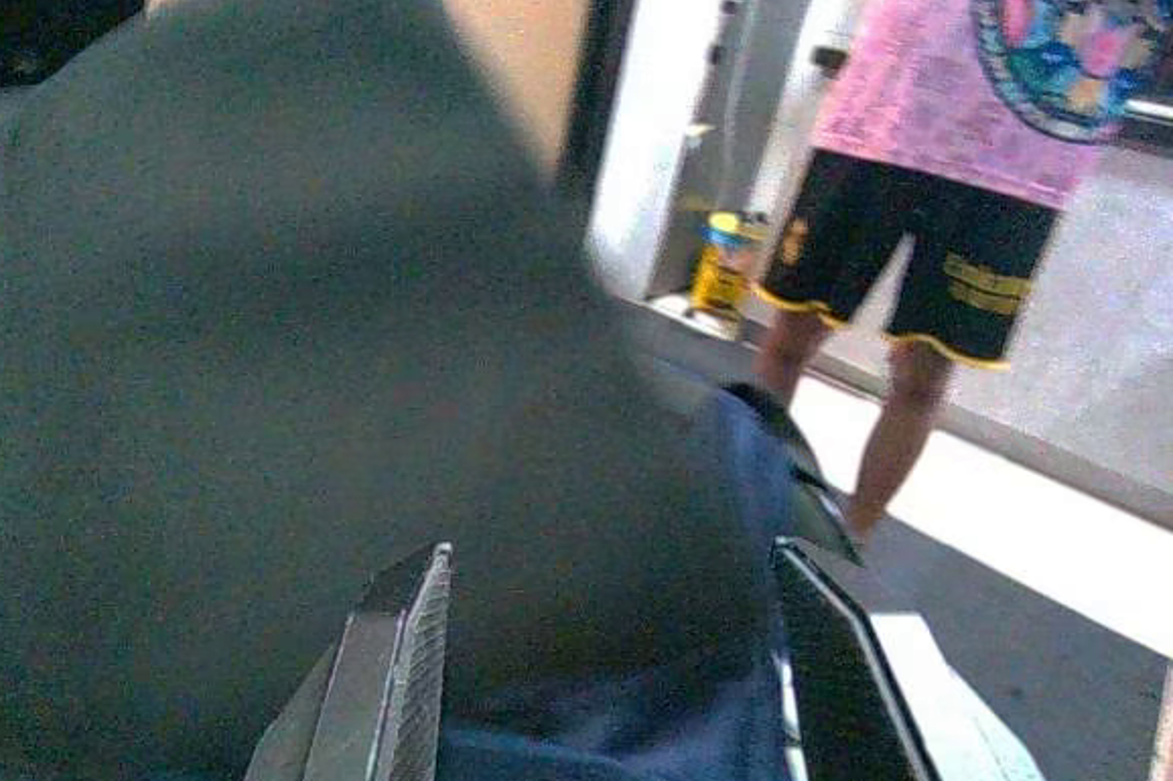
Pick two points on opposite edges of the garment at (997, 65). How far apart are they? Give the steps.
Physical size: about 29.9 cm
Edges: (864, 31), (1125, 99)
Size in pixels = sqrt((1125 - 864)^2 + (99 - 31)^2) = 270 px
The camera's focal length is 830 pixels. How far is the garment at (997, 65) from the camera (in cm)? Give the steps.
Depth = focal length * physical size / size in pixels = 830 * 29.9 / 270 = 91.9 cm
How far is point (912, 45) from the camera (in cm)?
95.4
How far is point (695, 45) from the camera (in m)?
1.005
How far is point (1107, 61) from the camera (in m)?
0.924
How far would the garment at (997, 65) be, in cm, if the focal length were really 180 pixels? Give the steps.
Depth = focal length * physical size / size in pixels = 180 * 29.9 / 270 = 19.9 cm
